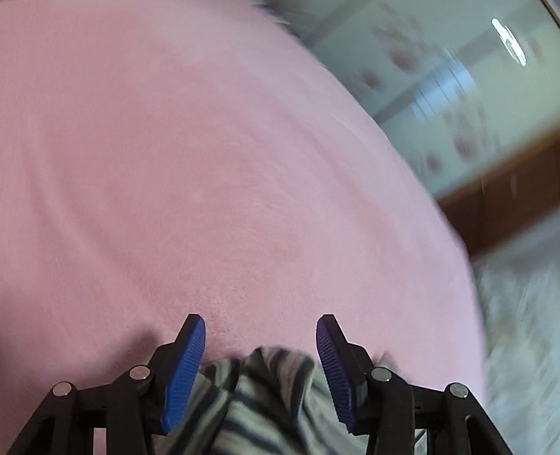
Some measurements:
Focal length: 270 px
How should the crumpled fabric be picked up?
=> Pinch a raised fold gently.
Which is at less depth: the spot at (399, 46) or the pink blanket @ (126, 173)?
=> The pink blanket @ (126, 173).
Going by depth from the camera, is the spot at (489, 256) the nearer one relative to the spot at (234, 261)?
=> No.
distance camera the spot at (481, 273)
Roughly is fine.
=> About 149 cm.
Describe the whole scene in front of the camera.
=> A smooth pink surface that looks like cloth fills most of the view, with a crumpled piece of grey and dark fabric at the bottom. Black gripper parts with blue tips reach in from the lower edge. The background at the upper right is blurry, with pale and brown areas.
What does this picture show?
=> It shows a gripper with blue tips over crumpled grey and dark fabric on a pink surface.
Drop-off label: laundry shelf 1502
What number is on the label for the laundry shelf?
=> The laundry shelf number is 1502.
